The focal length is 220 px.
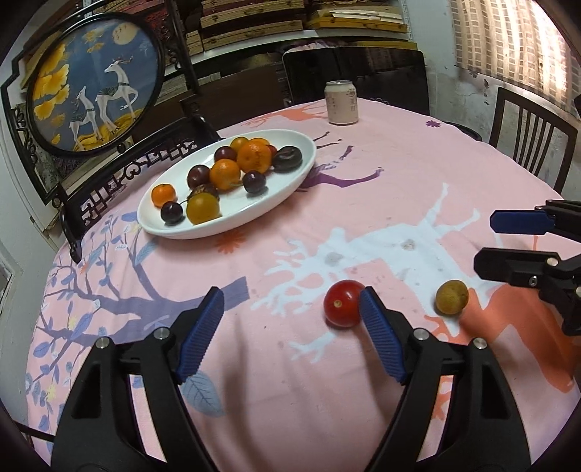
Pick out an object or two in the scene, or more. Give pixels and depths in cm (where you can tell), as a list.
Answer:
- pale drink can [341, 102]: 37.7 cm
- red round fruit [342, 303]: 12.6 cm
- small yellow-brown fruit [451, 297]: 11.3 cm
- white oval plate [174, 232]: 19.0 cm
- round deer painting [94, 84]

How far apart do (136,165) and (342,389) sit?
0.484 metres

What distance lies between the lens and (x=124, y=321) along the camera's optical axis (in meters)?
0.162

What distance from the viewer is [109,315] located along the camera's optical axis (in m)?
0.170

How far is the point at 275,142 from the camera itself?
1.132ft

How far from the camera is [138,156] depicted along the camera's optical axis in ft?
1.162

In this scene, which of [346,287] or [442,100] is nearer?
[346,287]

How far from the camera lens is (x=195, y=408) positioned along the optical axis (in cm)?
10.5

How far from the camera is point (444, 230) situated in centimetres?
17.4

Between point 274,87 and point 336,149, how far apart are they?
0.922 m

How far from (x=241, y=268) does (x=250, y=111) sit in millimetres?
1068

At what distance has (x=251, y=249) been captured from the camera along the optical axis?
0.674 ft

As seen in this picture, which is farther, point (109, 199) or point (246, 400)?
point (109, 199)

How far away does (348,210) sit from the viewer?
0.724 ft

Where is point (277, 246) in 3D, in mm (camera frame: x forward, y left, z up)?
(202, 12, -15)

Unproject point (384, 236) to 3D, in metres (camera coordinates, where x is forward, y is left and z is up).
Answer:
(0.186, -0.084, -0.006)

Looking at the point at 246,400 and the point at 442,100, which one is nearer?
the point at 246,400

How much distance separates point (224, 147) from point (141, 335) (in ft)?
0.898
